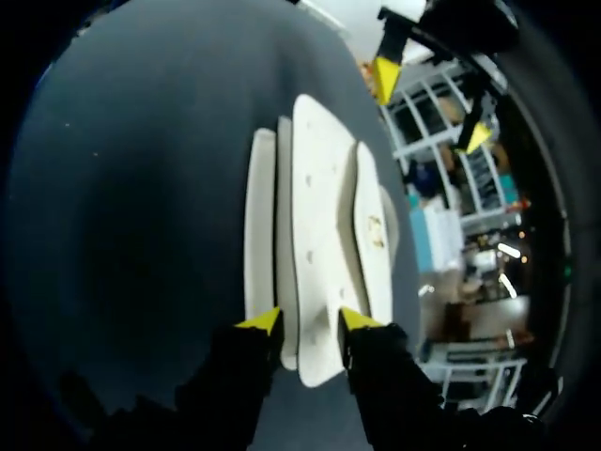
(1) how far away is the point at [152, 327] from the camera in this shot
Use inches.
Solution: approximately 3.4 inches
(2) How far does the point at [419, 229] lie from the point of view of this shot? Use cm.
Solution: approximately 150.3 centimetres
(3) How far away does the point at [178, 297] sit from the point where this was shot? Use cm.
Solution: approximately 10.3 centimetres
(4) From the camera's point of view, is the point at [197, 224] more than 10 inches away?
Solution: no
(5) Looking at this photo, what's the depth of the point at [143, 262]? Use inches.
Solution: approximately 3.6 inches
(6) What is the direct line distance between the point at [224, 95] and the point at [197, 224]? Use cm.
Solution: approximately 13.4 centimetres
